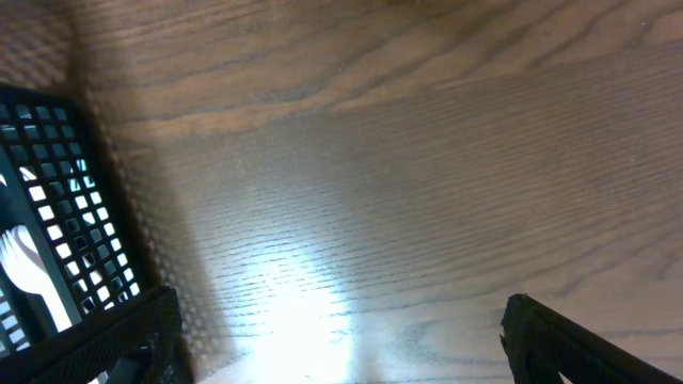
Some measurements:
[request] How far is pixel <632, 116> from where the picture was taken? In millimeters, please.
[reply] Around 248 mm
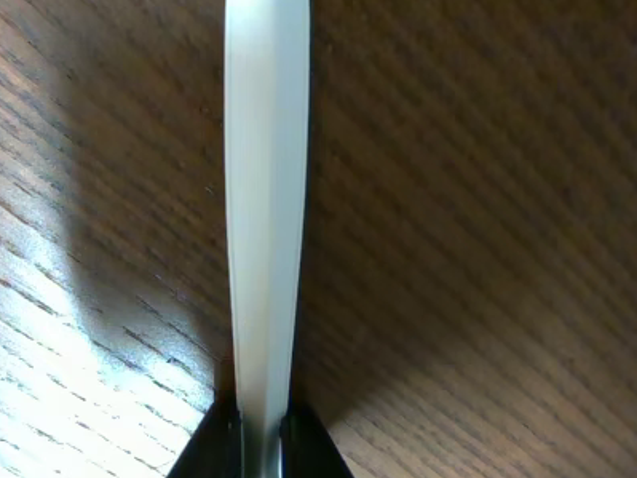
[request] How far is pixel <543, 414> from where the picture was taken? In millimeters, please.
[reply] Around 103 mm
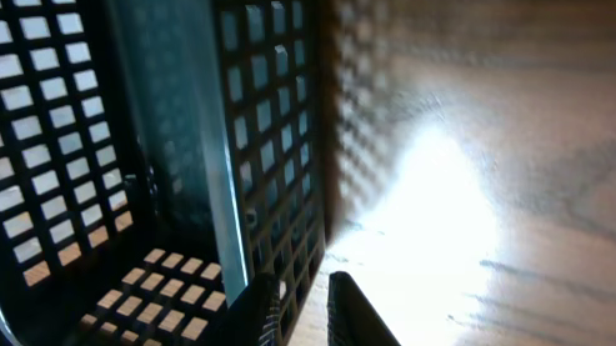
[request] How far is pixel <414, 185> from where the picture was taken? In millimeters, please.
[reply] Around 163 mm
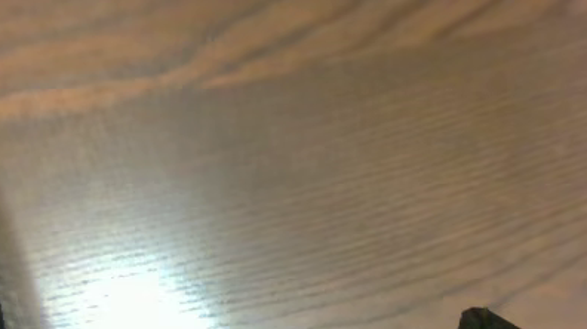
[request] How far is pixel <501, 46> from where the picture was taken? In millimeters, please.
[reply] Around 305 mm
